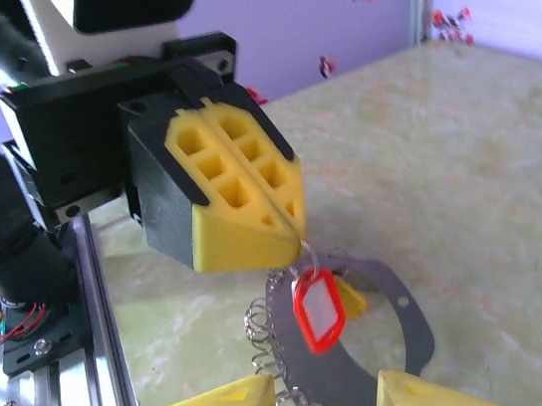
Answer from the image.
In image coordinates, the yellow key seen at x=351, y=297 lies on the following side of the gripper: right.
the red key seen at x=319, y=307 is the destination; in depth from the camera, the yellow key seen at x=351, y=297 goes closer
